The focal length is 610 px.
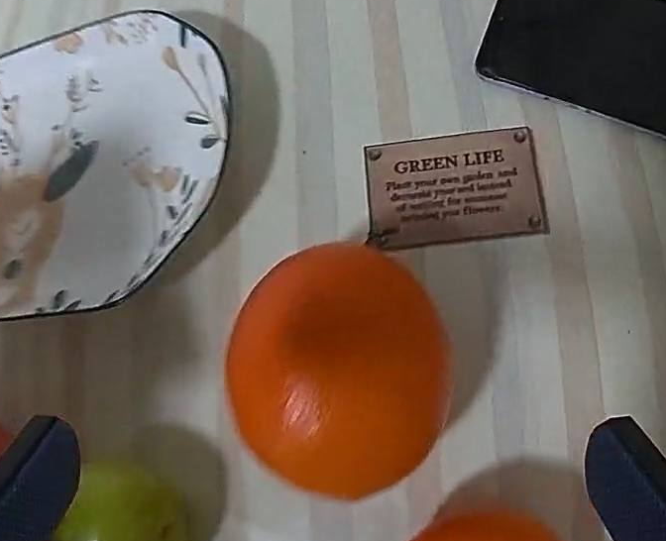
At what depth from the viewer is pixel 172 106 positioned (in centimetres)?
28.5

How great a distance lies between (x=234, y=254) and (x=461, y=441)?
0.125 m

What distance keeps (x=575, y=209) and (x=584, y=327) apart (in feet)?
0.160

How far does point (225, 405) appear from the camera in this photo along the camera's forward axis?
25.2 cm

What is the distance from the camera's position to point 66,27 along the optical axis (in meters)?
0.336

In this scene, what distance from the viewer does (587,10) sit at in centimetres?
24.9

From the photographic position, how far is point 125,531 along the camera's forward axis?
0.204 meters

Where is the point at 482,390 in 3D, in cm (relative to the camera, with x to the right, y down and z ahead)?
(5.8, 4.7, 23.0)

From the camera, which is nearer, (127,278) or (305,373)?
(305,373)

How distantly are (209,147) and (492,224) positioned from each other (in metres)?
0.126

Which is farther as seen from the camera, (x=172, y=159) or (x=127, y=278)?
(x=172, y=159)

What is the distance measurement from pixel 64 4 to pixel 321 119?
0.208m

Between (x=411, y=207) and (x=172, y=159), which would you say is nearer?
(x=411, y=207)

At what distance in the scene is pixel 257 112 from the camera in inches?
11.18

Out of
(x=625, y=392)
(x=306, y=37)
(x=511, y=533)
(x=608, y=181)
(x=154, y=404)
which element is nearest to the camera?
(x=511, y=533)

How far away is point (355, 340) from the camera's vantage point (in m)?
0.179

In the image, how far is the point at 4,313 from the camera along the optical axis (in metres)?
0.270

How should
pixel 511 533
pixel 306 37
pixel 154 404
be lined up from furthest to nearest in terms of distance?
1. pixel 306 37
2. pixel 154 404
3. pixel 511 533

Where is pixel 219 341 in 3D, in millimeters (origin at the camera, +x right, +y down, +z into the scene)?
(-49, 31, 260)

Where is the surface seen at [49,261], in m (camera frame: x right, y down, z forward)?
(-0.141, -0.004, 0.283)

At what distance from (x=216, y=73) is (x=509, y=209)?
0.141 m

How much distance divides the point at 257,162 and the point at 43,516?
205 mm

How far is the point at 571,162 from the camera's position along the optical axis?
24.3 centimetres
